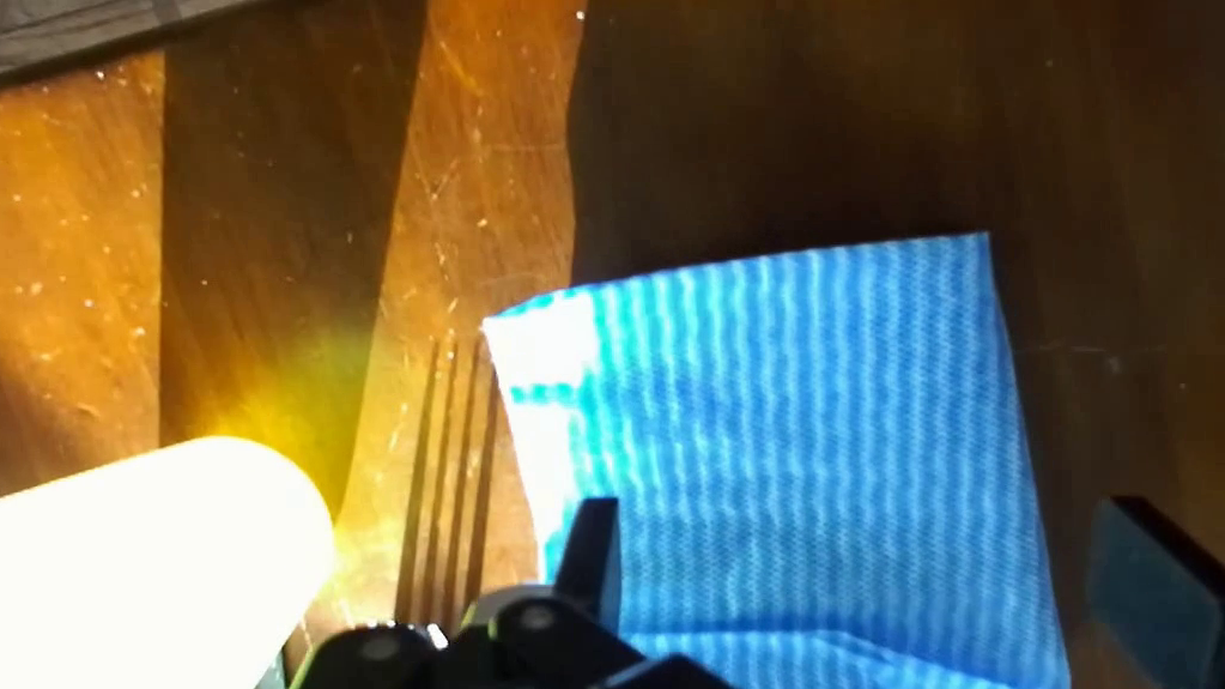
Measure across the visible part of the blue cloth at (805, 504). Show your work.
Physical size: about 13.8 cm
Edge pixels: (542, 552), (1031, 464)
Apparent size = sqrt((1031 - 542)^2 + (552 - 464)^2) = 497 px
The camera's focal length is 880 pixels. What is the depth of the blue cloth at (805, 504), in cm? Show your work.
Depth = focal length * physical size / apparent size = 880 * 13.8 / 497 = 24.4 cm
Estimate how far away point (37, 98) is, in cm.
23.3
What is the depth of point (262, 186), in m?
0.237
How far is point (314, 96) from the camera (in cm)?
23.0
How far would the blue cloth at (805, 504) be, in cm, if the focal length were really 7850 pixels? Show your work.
Depth = focal length * physical size / apparent size = 7850 * 13.8 / 497 = 218.0 cm
